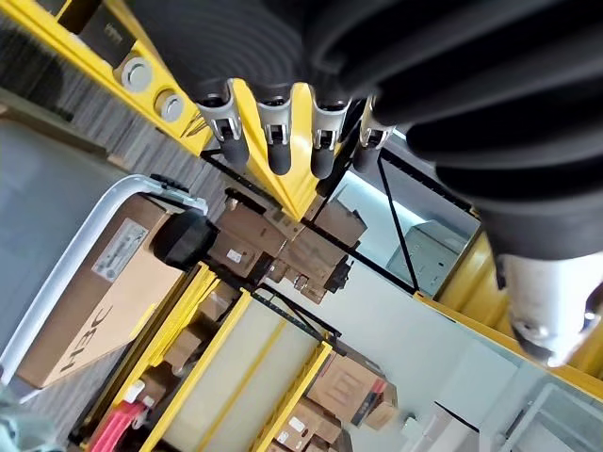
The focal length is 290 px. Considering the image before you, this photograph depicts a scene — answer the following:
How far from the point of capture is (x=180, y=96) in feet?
2.87

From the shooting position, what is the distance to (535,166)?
6.5cm

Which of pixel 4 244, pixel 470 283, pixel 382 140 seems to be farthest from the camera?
pixel 470 283

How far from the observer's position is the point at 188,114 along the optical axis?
1019mm

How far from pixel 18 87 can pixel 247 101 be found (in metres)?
0.82

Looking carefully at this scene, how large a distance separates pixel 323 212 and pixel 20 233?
1550 millimetres

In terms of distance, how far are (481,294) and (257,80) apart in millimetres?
1108

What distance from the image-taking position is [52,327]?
556 millimetres

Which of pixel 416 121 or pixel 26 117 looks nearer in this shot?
pixel 416 121

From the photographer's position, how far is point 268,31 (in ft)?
0.18

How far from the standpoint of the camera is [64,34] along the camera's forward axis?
0.54m

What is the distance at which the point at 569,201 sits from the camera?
0.216 ft

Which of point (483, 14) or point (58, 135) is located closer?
point (483, 14)

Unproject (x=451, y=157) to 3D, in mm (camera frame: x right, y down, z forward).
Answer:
(37, -22, 76)

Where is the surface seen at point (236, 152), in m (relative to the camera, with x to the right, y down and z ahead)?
(-0.034, -0.043, 0.139)

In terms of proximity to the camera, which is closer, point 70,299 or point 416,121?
point 416,121

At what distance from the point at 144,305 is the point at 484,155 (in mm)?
866

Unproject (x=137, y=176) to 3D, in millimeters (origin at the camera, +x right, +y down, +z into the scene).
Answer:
(-319, -124, 553)

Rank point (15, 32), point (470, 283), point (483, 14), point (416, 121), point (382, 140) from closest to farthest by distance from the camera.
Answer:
point (483, 14)
point (416, 121)
point (382, 140)
point (15, 32)
point (470, 283)

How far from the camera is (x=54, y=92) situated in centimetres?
81.5

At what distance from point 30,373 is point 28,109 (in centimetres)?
53.7

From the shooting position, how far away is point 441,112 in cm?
6.5

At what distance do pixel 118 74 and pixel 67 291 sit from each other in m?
0.50
